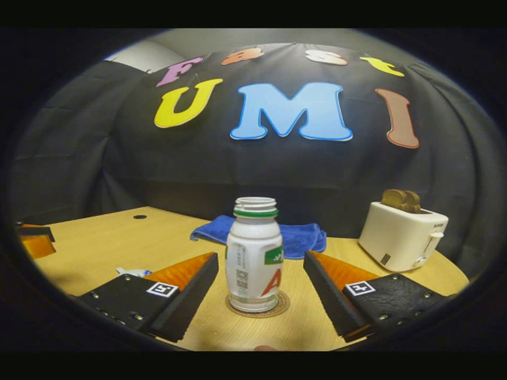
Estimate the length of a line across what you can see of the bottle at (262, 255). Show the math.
True size ≈ 5.8 cm
Edges: (226, 255), (283, 255)
Size in pixels = 283 − 226 = 57 px
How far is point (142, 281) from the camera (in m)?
0.07
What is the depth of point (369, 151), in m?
0.40
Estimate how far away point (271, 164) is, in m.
0.48
